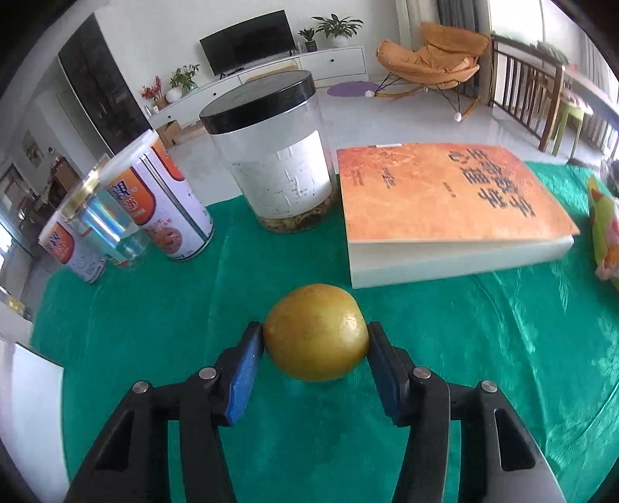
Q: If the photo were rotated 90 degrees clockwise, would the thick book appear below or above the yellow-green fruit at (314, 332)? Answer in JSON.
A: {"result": "below"}
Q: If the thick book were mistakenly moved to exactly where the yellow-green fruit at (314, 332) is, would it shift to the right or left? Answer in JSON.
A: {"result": "left"}
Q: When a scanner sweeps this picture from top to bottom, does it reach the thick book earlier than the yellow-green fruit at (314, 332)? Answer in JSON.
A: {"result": "yes"}
